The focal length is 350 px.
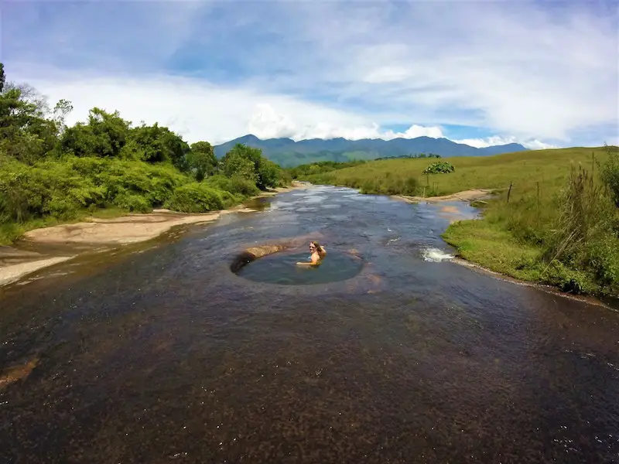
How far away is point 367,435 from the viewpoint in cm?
805

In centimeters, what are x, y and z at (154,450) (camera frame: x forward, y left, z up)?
(762, 340, -480)

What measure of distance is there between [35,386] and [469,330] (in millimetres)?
13847

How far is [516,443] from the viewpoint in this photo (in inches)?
312

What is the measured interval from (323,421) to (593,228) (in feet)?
49.7

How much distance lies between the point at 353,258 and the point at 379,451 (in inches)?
566

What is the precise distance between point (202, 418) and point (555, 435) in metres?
8.42

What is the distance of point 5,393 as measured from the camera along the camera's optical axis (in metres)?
9.38

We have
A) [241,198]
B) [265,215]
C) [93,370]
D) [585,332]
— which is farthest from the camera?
[241,198]

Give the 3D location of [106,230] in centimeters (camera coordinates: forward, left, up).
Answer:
(2650, 1551, 9)

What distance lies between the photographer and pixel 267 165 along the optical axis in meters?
70.2

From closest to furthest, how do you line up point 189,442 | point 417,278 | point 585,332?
point 189,442 < point 585,332 < point 417,278

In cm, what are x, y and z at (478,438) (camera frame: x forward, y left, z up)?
(801, -390, -478)

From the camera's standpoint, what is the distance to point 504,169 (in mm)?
72562

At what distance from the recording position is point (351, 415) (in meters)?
8.63

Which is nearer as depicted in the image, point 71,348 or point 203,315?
point 71,348

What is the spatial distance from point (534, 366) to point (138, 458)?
11.0 metres

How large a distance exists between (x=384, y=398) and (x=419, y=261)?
1251 cm

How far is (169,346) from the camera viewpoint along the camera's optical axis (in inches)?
458

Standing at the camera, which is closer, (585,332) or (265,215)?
(585,332)

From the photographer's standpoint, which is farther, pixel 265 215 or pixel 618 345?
pixel 265 215

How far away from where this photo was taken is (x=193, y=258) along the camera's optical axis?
21.3m

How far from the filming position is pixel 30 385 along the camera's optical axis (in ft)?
31.8
